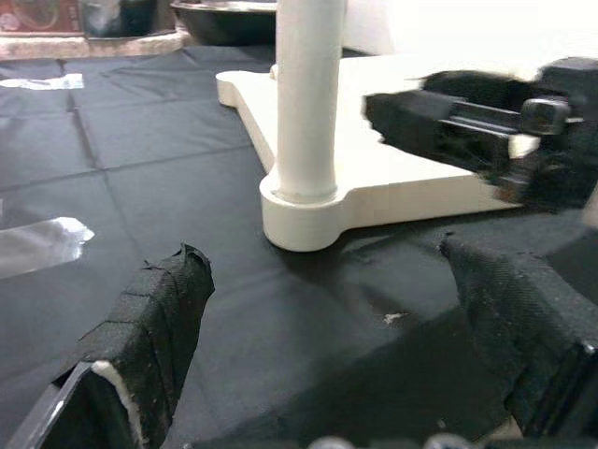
The distance between the lens and the leg at (307,94) is 7.8 in.
The distance between the lens and pixel (273,292) is 8.5 in.
The distance between the lens and pixel (64,110) is 18.4 in.
The distance between the lens and pixel (494,153) is 5.2 in.
The distance between the lens and pixel (148,122) is 17.6 in.
The distance between the lens and pixel (15,402) is 6.1 in.
